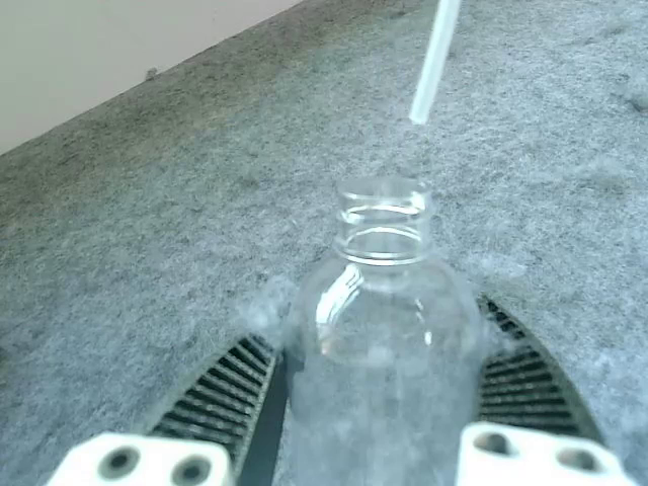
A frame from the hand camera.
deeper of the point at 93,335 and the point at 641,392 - the point at 93,335
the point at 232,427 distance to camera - 8.9 centimetres
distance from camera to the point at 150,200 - 31.9 centimetres
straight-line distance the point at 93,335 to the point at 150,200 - 10.7 centimetres
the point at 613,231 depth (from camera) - 23.7 centimetres
